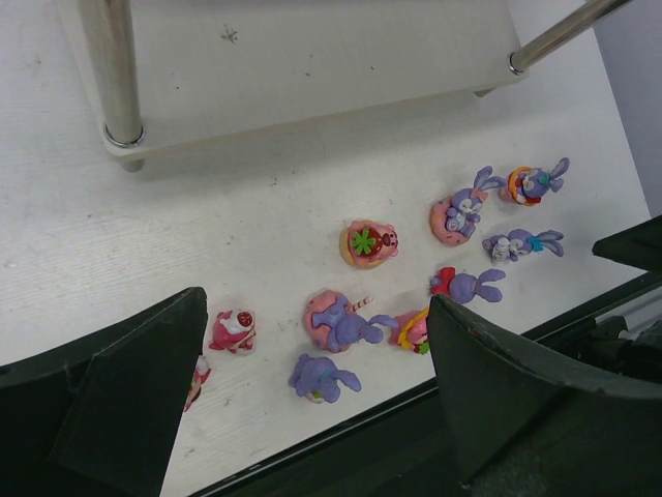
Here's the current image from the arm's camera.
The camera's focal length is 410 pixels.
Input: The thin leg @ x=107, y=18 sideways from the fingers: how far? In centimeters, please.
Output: left by 9.7 cm
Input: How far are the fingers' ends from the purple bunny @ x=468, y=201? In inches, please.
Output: ~14.6 in
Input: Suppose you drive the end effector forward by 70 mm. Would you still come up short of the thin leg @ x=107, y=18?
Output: yes
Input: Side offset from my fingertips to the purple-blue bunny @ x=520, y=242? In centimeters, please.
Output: right by 24.6 cm
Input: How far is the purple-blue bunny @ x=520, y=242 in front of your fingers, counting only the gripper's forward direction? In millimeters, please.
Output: ~259 mm
